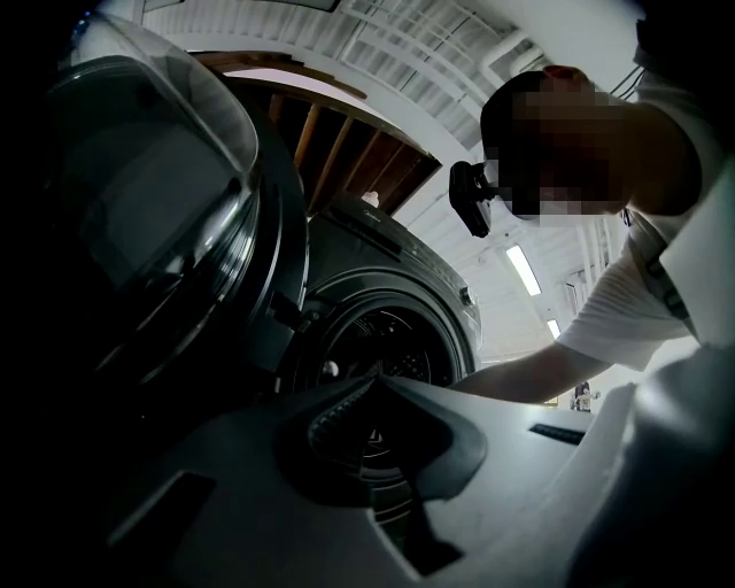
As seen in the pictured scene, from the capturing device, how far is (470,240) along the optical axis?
2090mm

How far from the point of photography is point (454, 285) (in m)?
0.482

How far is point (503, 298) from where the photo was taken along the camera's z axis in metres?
2.745

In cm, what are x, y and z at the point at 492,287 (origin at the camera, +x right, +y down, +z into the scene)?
(209.8, -9.0, 264.0)

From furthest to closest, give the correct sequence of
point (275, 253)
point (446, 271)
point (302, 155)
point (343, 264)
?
point (302, 155) > point (446, 271) > point (343, 264) > point (275, 253)

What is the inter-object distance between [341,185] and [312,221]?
165.5cm

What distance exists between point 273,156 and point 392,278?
0.293 m

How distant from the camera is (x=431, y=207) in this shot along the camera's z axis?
73.72 inches

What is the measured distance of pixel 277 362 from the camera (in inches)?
6.87

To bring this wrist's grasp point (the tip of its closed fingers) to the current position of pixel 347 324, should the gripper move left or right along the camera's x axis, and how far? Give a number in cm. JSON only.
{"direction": "left", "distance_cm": 4.7}

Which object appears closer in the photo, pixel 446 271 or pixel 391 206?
pixel 446 271

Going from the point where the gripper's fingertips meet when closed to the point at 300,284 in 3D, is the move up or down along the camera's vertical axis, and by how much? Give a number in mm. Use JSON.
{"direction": "up", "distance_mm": 64}

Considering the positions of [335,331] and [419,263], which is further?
[419,263]

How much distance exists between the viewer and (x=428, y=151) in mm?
1338

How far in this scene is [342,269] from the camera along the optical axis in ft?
1.006

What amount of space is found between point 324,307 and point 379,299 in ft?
0.361

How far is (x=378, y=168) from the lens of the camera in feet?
4.963

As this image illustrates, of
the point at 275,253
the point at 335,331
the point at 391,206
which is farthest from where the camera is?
the point at 391,206

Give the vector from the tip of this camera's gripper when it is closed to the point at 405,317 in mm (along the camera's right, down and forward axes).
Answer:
(80, 8, 313)

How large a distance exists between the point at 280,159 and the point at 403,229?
0.329m

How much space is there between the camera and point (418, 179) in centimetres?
168.7

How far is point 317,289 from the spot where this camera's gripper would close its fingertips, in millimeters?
195

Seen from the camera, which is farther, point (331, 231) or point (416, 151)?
point (416, 151)

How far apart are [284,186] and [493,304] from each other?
12.321 ft

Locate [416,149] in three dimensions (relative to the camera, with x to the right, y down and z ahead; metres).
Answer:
(0.439, -1.386, 1.363)

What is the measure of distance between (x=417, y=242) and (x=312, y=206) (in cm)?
183.5

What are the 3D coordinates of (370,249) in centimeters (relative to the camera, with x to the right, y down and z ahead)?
(-0.1, -9.0, 35.4)
